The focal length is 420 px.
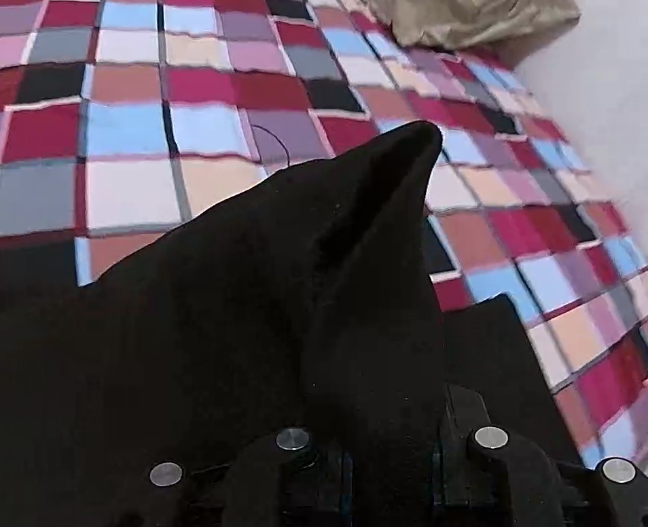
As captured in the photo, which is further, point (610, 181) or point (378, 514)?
point (610, 181)

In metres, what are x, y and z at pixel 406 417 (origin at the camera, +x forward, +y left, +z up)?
(0.090, -0.018, -0.036)

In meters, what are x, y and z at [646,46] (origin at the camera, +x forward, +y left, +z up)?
(0.460, -0.516, 0.363)

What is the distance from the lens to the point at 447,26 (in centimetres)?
55.7

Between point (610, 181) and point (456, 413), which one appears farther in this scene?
point (610, 181)

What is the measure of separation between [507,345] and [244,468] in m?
0.242

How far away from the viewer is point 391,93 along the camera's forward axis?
45.7 cm

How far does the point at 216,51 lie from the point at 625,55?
639mm

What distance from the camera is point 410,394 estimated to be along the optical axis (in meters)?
0.094

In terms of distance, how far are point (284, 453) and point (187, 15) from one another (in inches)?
18.30

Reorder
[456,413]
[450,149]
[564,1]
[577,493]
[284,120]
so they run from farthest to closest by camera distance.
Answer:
[564,1], [450,149], [284,120], [456,413], [577,493]

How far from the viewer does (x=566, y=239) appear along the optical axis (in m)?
0.430

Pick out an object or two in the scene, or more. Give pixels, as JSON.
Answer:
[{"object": "pants", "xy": [267, 301]}]

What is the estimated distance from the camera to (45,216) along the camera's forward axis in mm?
220

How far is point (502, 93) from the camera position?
59.9cm

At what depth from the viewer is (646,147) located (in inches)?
19.78

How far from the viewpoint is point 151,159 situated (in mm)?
276

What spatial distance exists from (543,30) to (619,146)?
10.98 inches
